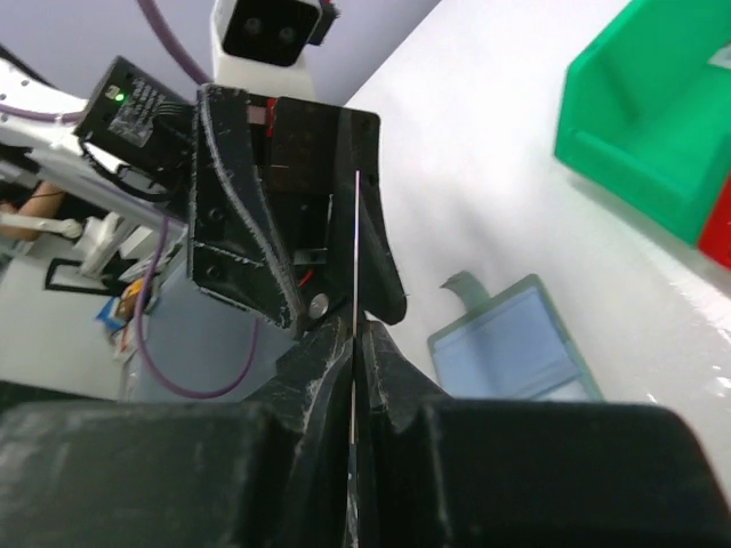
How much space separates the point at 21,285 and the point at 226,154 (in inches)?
132.57

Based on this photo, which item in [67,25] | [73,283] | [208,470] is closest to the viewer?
[208,470]

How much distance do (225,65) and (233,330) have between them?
445mm

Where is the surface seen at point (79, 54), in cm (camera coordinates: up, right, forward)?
(30.3, -38.3, 58.4)

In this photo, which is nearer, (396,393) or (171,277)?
(396,393)

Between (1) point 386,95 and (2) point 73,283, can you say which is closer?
(1) point 386,95

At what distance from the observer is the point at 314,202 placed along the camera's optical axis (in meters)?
0.24

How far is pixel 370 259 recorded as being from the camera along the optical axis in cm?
21.0

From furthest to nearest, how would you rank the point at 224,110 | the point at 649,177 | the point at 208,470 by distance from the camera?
the point at 649,177
the point at 224,110
the point at 208,470

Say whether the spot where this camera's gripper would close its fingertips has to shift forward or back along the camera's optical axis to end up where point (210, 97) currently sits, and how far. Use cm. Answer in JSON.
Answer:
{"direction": "forward", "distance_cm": 4.4}

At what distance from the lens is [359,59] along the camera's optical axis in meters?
0.67

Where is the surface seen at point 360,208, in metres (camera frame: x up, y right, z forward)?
(0.034, -0.002, 0.219)

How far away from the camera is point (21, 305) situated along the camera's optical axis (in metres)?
2.73

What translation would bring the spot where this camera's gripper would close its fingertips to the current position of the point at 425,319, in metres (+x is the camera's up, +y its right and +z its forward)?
(-0.016, 0.054, 0.226)

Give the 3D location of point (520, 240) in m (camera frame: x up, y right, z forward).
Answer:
(0.029, 0.119, 0.340)

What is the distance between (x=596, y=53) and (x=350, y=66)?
1.589ft

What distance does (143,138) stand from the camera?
0.833 ft

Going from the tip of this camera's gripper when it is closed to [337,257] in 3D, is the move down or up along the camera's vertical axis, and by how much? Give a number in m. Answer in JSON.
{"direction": "up", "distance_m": 0.030}

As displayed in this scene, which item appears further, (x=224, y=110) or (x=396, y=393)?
(x=224, y=110)

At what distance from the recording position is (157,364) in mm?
759

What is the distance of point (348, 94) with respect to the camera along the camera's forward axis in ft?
2.33

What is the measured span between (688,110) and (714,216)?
116 mm

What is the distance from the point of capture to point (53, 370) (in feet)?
8.72

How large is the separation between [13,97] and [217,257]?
0.30 metres

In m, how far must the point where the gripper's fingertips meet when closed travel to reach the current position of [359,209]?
0.09

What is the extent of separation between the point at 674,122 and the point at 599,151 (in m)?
0.07

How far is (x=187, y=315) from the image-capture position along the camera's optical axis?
74.3 cm
